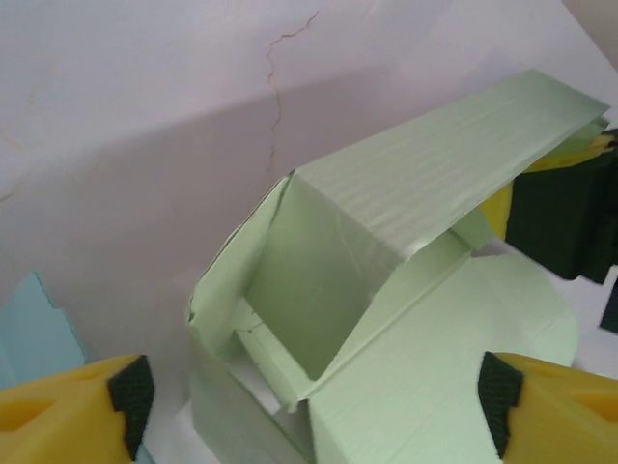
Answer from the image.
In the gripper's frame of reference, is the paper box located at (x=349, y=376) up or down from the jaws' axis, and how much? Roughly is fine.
7 cm down
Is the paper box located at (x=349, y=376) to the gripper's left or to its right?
Right
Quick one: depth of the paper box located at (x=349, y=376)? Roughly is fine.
18 cm
